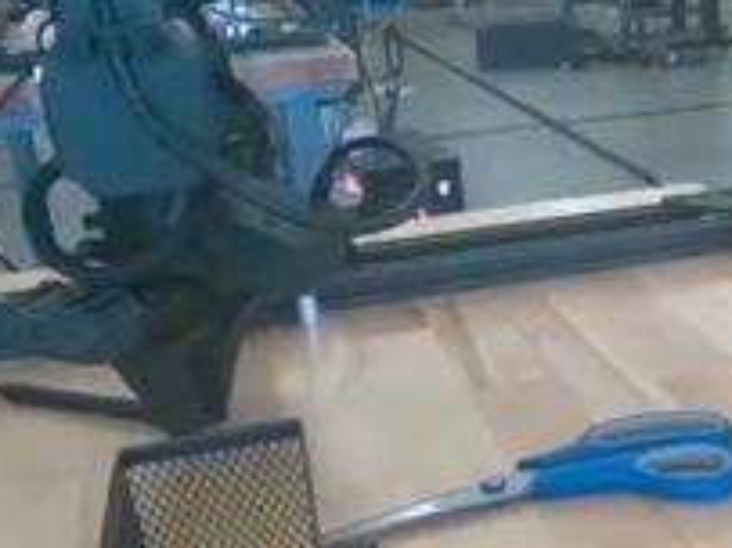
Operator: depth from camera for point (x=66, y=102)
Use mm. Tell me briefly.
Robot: Measured from the camera, point (x=66, y=102) is 474 mm away.
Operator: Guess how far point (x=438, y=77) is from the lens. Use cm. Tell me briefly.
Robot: The camera sees point (x=438, y=77) at a depth of 442.1 cm.
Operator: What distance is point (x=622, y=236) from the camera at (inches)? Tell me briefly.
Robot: The range from the camera to point (x=622, y=236) is 31.9 in.
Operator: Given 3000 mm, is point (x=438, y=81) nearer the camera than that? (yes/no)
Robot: no
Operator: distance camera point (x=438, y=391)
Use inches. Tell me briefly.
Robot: In camera coordinates, point (x=438, y=391) has a depth of 25.1 in.
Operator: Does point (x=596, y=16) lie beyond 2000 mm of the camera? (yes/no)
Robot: yes
